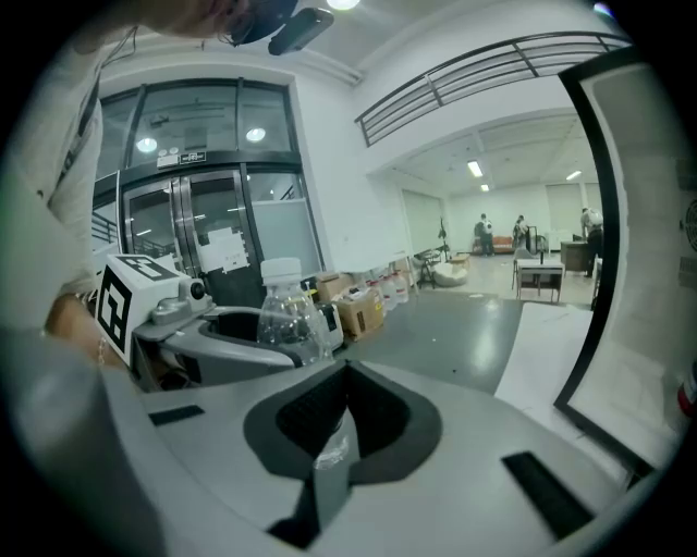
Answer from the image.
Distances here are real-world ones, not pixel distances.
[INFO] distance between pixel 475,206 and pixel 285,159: 6.68 m
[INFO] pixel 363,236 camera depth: 2.84 m
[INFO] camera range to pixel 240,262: 1.86 m
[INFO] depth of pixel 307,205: 2.44 m
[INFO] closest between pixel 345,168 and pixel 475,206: pixel 345,168
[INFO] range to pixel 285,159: 2.07 m
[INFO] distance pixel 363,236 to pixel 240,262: 1.98 m
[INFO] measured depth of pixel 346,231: 2.60 m
